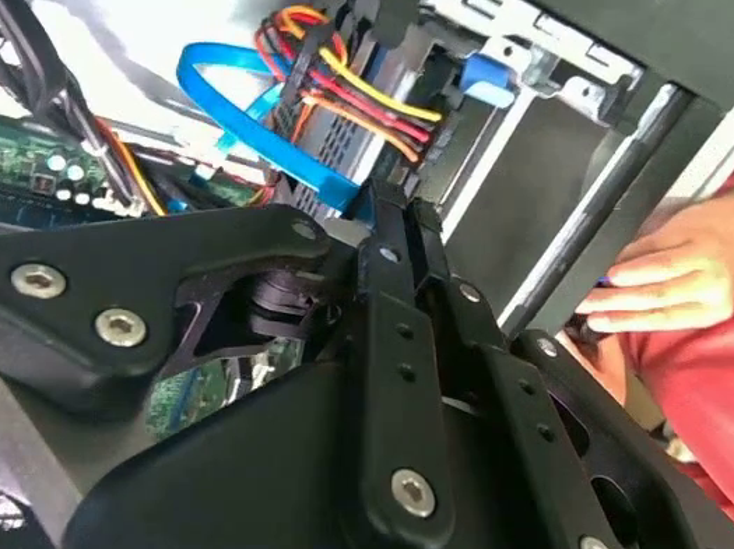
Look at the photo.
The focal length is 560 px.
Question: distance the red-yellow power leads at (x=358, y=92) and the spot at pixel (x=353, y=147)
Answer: Roughly 0.036 metres

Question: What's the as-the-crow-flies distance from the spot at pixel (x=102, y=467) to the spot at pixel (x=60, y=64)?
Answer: Roughly 0.158 metres

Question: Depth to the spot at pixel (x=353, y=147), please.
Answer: Roughly 0.203 metres

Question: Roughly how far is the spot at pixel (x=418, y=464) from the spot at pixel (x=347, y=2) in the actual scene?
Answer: Roughly 0.227 metres

